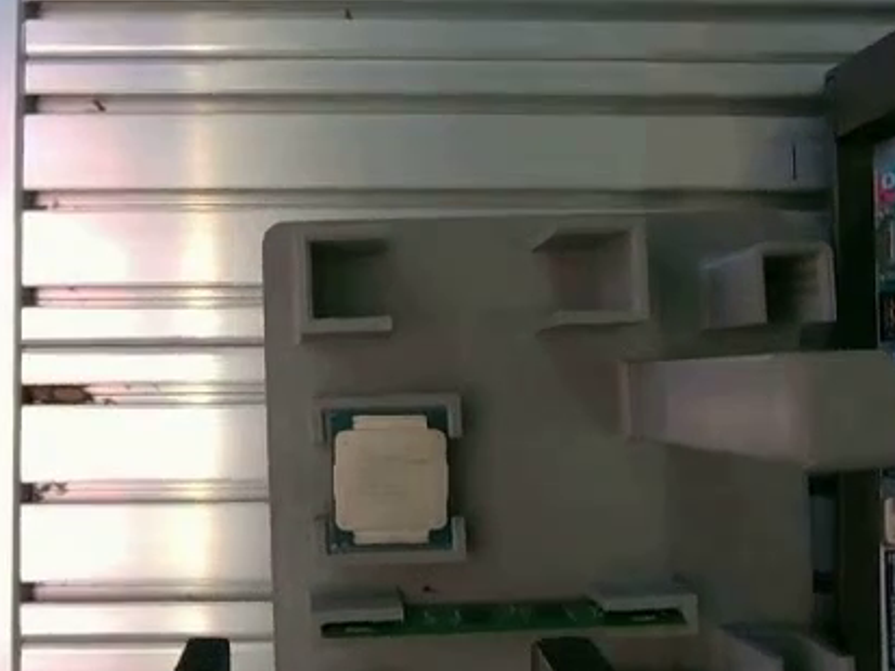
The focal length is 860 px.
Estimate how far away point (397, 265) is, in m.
0.343
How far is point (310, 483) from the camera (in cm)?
33.7
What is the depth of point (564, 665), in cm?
13.9
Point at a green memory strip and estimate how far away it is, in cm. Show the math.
Position in the image: (486, 617)
Opposite edges: (325, 623), (678, 611)
Size in the image = √((678 - 325)² + (623 - 611)²) = 353 px
Physical size ≈ 13.4 cm
Depth = focal length · physical size / size in the image = 860 · 13.4 / 353 = 32.6 cm
